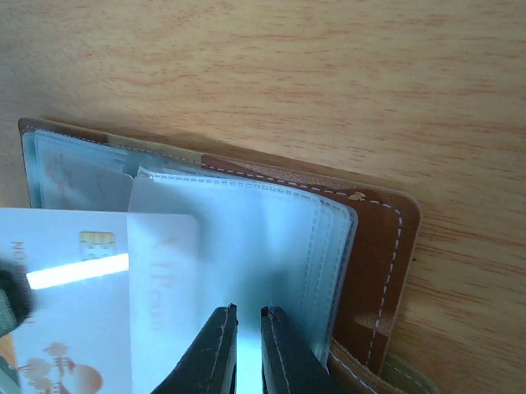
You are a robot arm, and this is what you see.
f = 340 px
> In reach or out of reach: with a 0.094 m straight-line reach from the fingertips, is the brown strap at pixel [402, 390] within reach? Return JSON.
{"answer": true}
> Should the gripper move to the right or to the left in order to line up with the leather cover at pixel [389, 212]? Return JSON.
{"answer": "right"}
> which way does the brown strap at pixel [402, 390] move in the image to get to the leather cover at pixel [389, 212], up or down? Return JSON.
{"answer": "up"}
